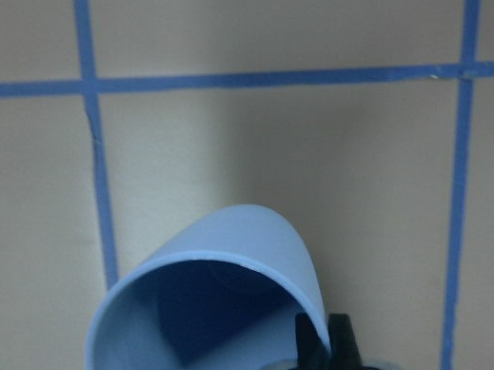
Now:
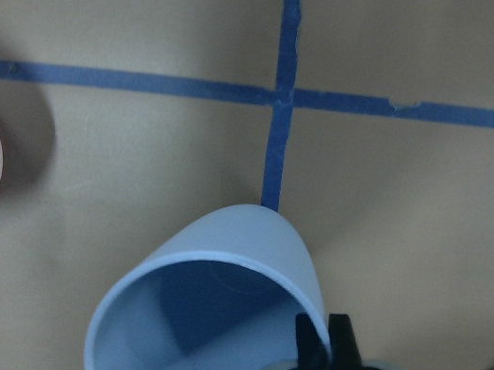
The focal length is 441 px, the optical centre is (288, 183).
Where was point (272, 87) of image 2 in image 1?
out of view
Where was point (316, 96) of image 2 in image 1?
out of view
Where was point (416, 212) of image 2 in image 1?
out of view
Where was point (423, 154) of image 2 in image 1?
out of view
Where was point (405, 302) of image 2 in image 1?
out of view
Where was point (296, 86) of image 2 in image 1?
out of view
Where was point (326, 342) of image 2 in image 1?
on the gripper
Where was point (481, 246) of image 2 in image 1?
out of view
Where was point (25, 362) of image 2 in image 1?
out of view
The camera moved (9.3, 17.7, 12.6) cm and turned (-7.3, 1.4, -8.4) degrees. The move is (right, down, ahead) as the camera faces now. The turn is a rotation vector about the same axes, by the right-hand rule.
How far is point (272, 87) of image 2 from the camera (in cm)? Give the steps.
Match in image 1: out of view, so can't triangulate
Depth ≈ 22.5 cm
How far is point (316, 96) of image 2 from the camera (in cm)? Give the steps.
Match in image 1: out of view, so can't triangulate
Depth ≈ 22.6 cm
